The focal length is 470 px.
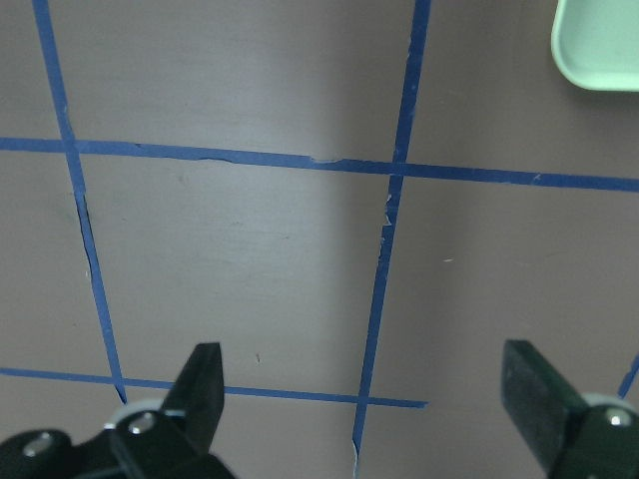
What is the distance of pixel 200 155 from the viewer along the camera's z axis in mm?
338

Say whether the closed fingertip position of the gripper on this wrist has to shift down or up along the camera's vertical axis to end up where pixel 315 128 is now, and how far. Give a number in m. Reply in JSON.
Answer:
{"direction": "up", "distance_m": 0.115}

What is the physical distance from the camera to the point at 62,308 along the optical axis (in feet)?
1.350

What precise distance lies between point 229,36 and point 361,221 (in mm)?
158

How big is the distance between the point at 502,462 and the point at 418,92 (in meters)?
0.395

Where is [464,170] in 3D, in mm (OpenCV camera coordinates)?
(99, -49, 336)

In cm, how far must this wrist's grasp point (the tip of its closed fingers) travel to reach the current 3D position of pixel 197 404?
6.1

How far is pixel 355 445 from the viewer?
48.4 cm

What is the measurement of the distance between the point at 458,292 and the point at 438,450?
19.9 centimetres

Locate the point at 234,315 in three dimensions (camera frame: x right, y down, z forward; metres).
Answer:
(-0.081, 0.068, 0.407)

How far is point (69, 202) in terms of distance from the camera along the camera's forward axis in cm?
36.1

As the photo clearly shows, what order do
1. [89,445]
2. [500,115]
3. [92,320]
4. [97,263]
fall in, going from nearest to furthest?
[89,445]
[500,115]
[97,263]
[92,320]

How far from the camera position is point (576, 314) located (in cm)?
39.3

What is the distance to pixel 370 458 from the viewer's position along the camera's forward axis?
493mm

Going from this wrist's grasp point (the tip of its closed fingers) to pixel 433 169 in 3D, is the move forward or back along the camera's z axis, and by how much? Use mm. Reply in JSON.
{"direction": "forward", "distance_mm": 178}

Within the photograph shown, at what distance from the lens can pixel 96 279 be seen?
395 millimetres

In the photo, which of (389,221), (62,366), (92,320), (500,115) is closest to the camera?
(500,115)

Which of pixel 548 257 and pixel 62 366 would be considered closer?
pixel 548 257

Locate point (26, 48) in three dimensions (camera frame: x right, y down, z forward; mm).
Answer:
(-200, -126, 308)

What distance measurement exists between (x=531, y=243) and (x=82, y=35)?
1.153ft

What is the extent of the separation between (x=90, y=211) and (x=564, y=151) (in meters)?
0.355

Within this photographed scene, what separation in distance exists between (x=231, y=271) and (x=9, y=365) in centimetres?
25.5

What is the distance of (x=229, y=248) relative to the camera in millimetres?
374

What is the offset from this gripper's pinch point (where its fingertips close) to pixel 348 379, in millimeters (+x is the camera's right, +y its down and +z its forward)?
(9, 94, 279)

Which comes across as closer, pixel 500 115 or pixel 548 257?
pixel 500 115

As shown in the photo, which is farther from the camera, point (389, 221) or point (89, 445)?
point (389, 221)

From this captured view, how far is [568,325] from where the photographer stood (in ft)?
1.309
